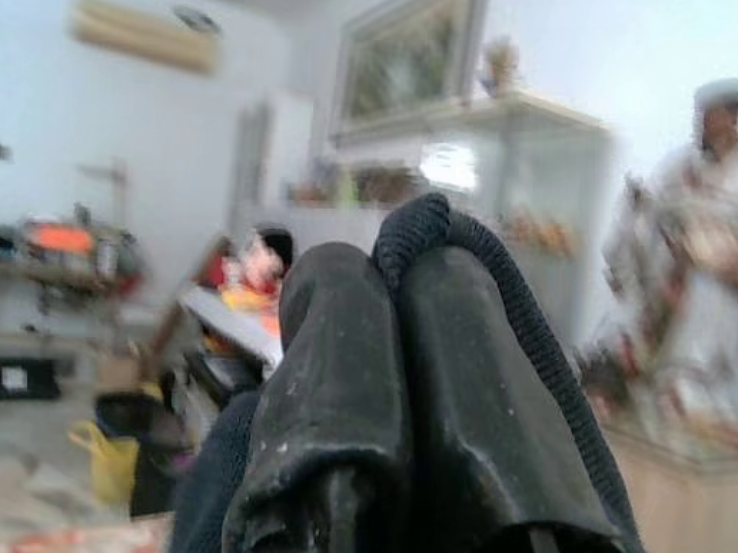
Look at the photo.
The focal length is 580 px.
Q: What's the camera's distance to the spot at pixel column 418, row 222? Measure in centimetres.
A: ~9.5cm.
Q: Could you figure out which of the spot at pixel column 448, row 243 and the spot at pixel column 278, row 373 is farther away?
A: The spot at pixel column 448, row 243.
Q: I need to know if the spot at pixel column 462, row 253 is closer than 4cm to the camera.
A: No.
